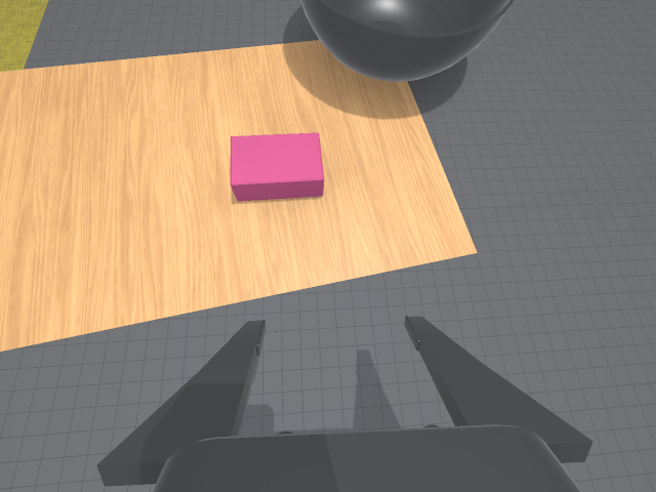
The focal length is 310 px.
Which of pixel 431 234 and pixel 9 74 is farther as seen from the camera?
pixel 9 74

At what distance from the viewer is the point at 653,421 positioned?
0.210 meters

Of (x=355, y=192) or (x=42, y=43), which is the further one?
(x=42, y=43)

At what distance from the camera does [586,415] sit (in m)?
0.209

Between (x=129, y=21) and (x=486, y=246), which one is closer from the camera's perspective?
(x=486, y=246)

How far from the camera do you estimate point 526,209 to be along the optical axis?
263 mm

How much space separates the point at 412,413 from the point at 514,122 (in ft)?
0.914

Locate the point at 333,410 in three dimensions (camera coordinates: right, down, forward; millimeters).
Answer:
(4, 108, 201)

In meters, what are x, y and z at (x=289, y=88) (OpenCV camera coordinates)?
(-0.037, -0.151, 0.293)

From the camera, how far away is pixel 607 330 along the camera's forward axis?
231mm

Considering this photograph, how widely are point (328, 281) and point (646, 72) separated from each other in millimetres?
421

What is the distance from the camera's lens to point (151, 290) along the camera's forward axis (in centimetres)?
22.0

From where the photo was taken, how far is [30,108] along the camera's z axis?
0.268m

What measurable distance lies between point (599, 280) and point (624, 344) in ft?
0.162

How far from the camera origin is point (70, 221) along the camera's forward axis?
234 millimetres

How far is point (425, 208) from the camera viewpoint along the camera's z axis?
0.257 metres

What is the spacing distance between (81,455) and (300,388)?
13.6 centimetres
